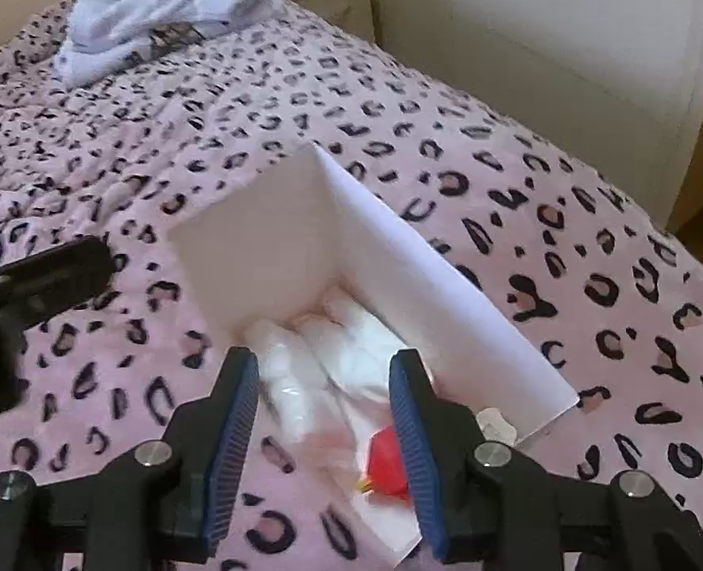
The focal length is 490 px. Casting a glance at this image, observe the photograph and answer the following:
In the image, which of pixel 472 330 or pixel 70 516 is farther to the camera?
pixel 472 330

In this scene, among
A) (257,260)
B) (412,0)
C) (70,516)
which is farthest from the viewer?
(412,0)

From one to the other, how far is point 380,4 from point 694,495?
1770 mm

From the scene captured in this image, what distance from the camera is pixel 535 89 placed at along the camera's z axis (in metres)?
1.138

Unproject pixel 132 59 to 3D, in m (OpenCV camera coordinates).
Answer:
(-0.471, -0.480, 0.891)

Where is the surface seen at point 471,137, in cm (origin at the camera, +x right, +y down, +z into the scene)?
(14.3, -17.1, 54.4)

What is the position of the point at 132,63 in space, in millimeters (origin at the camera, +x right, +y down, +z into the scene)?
(-472, -471, 894)

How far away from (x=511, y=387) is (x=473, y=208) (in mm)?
274

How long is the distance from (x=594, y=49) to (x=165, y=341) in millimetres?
1021

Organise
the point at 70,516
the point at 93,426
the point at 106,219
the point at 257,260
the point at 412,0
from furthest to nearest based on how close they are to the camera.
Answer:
the point at 412,0, the point at 106,219, the point at 93,426, the point at 257,260, the point at 70,516

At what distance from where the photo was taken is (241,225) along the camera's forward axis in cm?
27.8

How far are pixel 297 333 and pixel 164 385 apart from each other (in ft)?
0.401

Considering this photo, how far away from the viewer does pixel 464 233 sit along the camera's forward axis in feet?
1.487

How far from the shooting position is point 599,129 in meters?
1.006

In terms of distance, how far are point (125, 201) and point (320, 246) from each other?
1.201 feet

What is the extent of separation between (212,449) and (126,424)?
332 millimetres

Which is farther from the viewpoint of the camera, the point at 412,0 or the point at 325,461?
the point at 412,0

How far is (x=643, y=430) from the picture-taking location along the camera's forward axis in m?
0.326

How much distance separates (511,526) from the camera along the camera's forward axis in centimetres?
7.0

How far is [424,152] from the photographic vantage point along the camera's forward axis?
20.97 inches

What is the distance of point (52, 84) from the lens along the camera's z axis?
87.7 cm

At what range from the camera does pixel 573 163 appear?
51.6 centimetres

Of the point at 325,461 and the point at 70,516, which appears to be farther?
the point at 325,461
